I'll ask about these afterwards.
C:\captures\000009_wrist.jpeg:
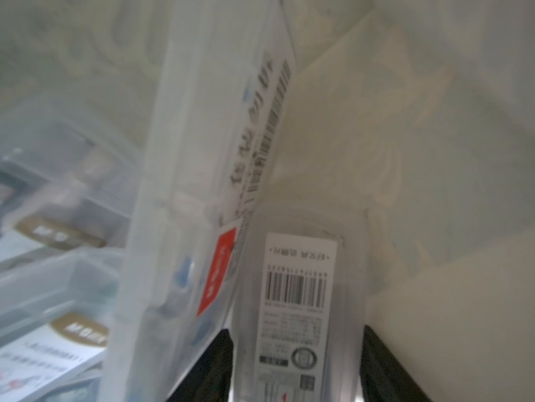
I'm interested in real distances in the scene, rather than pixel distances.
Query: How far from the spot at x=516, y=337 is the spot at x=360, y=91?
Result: about 119 mm
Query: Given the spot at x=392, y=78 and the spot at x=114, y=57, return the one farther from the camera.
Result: the spot at x=114, y=57
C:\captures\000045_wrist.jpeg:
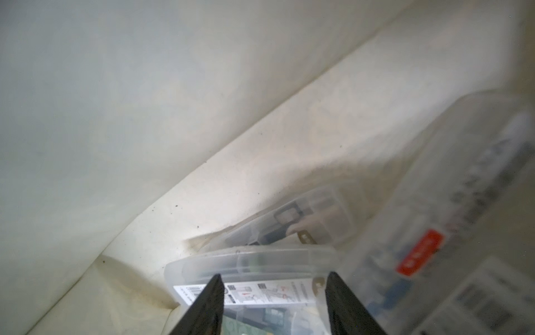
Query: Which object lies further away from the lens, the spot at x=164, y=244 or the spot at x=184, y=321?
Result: the spot at x=164, y=244
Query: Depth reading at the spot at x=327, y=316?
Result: about 132 mm
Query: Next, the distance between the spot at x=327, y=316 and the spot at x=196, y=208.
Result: about 124 mm
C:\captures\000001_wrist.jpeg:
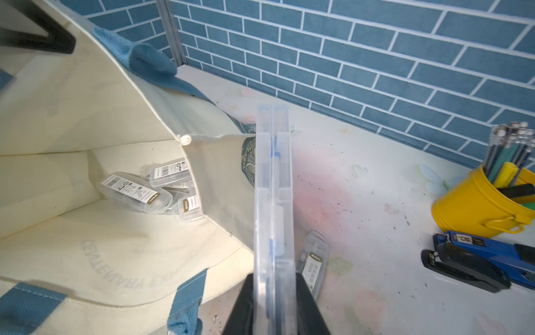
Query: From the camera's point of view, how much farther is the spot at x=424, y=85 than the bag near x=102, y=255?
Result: about 185 mm
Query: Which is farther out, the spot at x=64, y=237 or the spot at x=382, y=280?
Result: the spot at x=382, y=280
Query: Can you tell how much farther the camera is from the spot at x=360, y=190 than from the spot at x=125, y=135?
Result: about 98 mm
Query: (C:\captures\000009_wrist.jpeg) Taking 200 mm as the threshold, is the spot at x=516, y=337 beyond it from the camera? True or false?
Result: false
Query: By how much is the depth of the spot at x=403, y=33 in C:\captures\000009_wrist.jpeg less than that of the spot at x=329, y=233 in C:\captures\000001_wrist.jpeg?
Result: 257 mm
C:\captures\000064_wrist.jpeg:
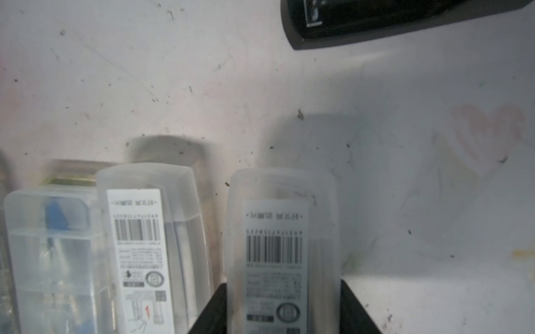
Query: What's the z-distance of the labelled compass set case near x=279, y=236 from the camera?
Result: about 67 mm
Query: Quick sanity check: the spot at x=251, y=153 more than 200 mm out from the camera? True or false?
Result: false
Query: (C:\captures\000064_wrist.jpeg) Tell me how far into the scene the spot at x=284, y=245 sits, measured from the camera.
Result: about 67 mm
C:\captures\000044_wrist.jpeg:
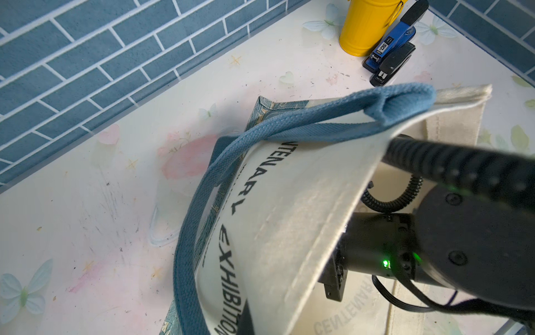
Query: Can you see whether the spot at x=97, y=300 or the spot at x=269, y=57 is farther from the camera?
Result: the spot at x=269, y=57
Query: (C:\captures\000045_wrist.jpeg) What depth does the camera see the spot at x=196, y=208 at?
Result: about 159 mm
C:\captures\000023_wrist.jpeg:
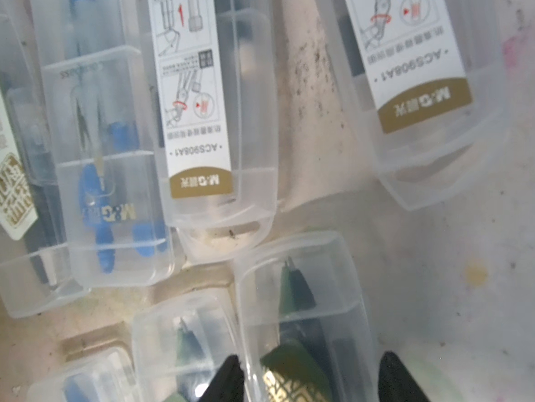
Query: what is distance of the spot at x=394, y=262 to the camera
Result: about 105 mm
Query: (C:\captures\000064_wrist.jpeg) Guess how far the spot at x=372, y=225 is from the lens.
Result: about 104 mm
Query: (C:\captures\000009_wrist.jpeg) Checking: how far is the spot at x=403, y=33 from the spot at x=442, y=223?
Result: about 77 mm
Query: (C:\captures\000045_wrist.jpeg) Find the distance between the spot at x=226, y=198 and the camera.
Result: about 154 mm
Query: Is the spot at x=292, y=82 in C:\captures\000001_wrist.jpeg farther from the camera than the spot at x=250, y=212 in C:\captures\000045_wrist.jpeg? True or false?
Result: true
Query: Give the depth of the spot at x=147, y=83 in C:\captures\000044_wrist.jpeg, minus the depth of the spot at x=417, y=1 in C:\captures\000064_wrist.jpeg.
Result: 368 mm
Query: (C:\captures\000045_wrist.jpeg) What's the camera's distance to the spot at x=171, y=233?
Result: about 170 mm
